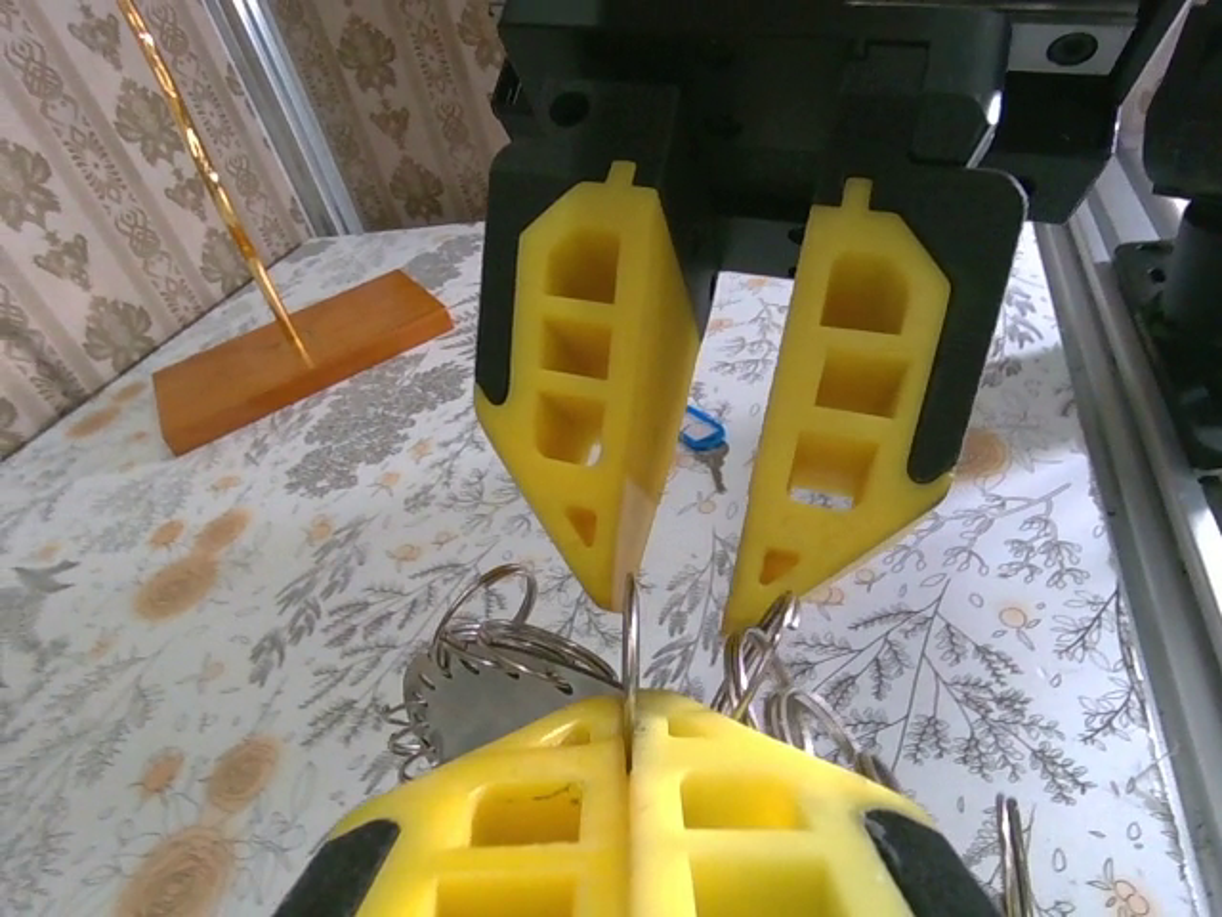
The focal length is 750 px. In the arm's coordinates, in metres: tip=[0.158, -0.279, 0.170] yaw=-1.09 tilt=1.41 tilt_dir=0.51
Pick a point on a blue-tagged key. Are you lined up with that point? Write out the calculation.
Blue-tagged key: pixel (701, 430)
Where the gripper would land if it went straight down: below the picture
Gap right in the picture ~ 0.010 m
Gap up in the picture ~ 0.274 m
Picture right, in the arm's axes = (cos(yaw), sin(yaw)) = (cos(-1.09), sin(-1.09)) = (0.462, -0.887)
Picture up, in the arm's axes = (-sin(yaw), cos(yaw)) = (0.887, 0.462)
Move = gap right * picture right + gap up * picture up = 0.010 * (0.462, -0.887) + 0.274 * (0.887, 0.462) = (0.248, 0.118) m
New position = tip + move = (0.158, -0.279) + (0.248, 0.118) = (0.406, -0.161) m
Distance to move = sqrt(0.248**2 + 0.118**2) = 0.275 m
Lined up (within 0.02 m)? 0.275 >= 0.02, so no
